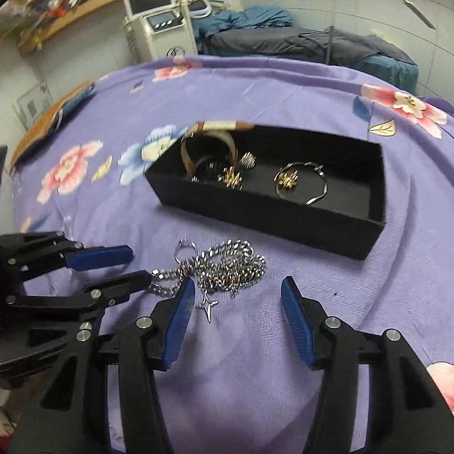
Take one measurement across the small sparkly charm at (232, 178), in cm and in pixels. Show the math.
Physical size ≈ 2.3 cm
Endpoints: (222, 171), (241, 185)
Size in pixels = sqrt((241 - 222)^2 + (185 - 171)^2) = 24 px
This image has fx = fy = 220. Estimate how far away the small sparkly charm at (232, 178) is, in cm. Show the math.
Depth = focal length * physical size / size in pixels = 220 * 2.3 / 24 = 21.1 cm
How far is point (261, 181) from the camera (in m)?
0.199
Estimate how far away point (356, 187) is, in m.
0.173
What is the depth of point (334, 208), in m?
0.166
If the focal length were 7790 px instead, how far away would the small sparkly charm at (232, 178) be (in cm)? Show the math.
Depth = focal length * physical size / size in pixels = 7790 * 2.3 / 24 = 746.5 cm
